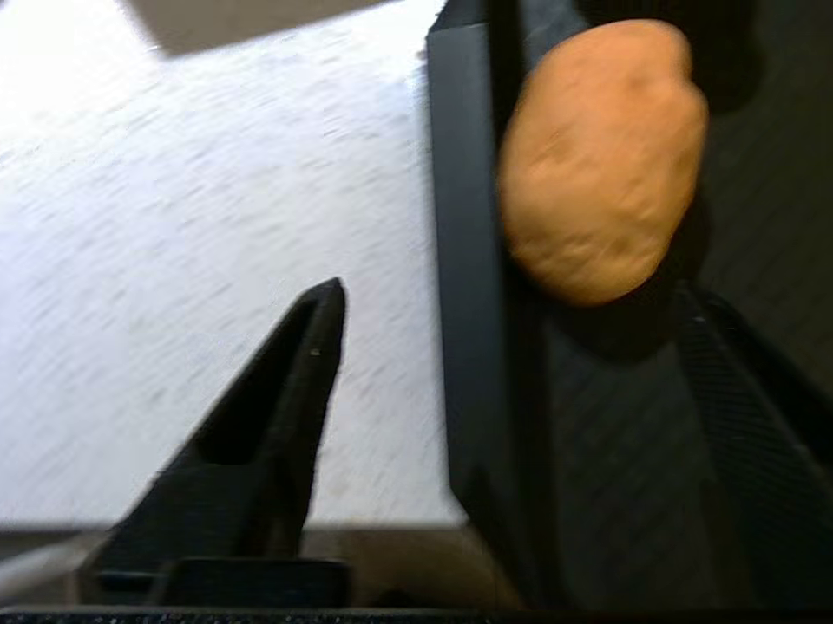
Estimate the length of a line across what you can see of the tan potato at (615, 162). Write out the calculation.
Actual size ≈ 6.3 cm
Opposite edges: (505, 139), (695, 179)
Apparent size = sqrt((695 - 505)^2 + (179 - 139)^2) = 194 px
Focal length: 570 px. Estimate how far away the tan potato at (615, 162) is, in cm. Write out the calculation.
Distance from the camera = focal length * actual size / apparent size = 570 * 6.3 / 194 = 18.5 cm
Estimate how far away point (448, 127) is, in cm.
21.5
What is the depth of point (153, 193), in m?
0.269
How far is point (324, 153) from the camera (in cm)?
25.2
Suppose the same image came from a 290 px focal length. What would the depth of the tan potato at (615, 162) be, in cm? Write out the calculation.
Distance from the camera = focal length * actual size / apparent size = 290 * 6.3 / 194 = 9.4 cm
